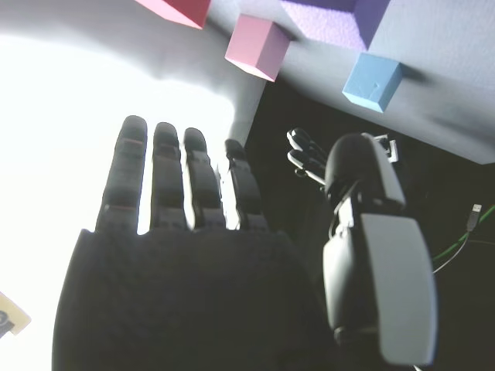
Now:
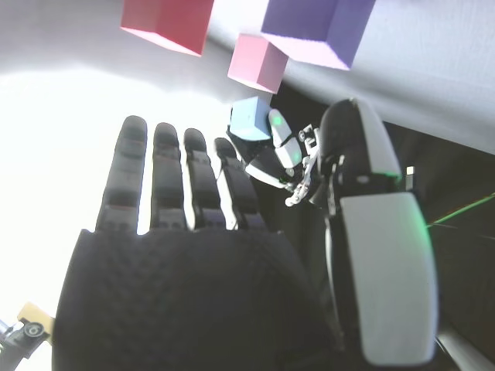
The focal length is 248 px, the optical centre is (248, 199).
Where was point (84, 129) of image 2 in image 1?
[67, 106]
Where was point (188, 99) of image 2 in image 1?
[180, 82]
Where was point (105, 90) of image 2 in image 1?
[92, 64]
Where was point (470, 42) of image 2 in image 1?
[485, 35]
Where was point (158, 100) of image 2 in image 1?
[149, 81]
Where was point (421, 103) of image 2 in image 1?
[416, 101]
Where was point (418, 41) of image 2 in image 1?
[431, 31]
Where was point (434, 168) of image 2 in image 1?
[419, 169]
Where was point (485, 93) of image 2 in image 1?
[485, 93]
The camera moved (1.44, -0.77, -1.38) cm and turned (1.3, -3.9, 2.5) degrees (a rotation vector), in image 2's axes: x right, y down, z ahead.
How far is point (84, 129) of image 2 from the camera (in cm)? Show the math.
Same point in image 1: (67, 106)
Lens distortion: too large to triangulate
Depth ~ 42.0 cm
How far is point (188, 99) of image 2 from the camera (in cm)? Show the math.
Same point in image 1: (180, 82)
Lens distortion: small
Without the rotation = (180, 82) rotated by (-1.3, 3.9, -2.5) degrees = (194, 93)
Parallax in x = 194 - 188 = 6 px, too small to triangulate
Depth ~ 53.6 cm
